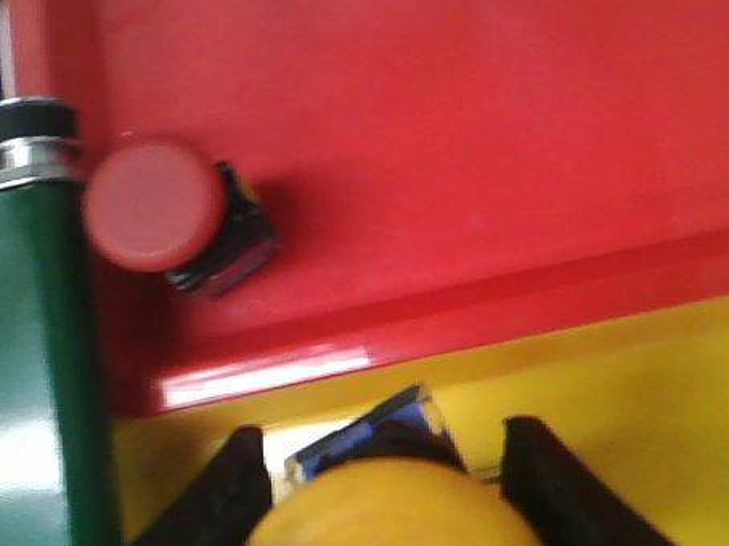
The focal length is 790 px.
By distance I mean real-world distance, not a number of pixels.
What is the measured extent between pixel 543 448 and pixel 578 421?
0.185 metres

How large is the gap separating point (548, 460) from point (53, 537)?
0.172 metres

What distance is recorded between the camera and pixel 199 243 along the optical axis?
0.734 feet

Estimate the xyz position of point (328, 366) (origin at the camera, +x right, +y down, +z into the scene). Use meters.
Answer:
(-0.012, 0.031, 0.258)

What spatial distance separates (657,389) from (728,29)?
133 mm

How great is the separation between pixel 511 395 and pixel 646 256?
0.067 meters

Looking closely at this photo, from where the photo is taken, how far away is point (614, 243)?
0.279m

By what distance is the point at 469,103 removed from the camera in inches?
11.50

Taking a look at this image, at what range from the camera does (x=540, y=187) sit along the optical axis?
28.4cm

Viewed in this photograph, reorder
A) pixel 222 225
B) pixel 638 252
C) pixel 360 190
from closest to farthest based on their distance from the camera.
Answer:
pixel 222 225, pixel 638 252, pixel 360 190

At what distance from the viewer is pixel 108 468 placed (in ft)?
0.770

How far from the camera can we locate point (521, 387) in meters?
0.279

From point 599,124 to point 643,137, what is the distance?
0.016 m

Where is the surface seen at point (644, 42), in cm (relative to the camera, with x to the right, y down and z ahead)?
(10.3, -8.4, 28.9)

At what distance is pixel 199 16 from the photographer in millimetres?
310

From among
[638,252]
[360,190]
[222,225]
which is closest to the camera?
[222,225]

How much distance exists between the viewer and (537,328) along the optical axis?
0.825 feet

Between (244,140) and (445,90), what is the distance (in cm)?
7.8

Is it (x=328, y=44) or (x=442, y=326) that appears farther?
(x=328, y=44)

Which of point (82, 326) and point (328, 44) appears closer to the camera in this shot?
point (82, 326)

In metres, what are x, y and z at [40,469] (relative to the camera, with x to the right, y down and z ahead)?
(-0.090, 0.055, 0.225)

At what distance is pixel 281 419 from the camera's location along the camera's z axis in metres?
0.284

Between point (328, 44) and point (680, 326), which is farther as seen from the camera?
point (328, 44)
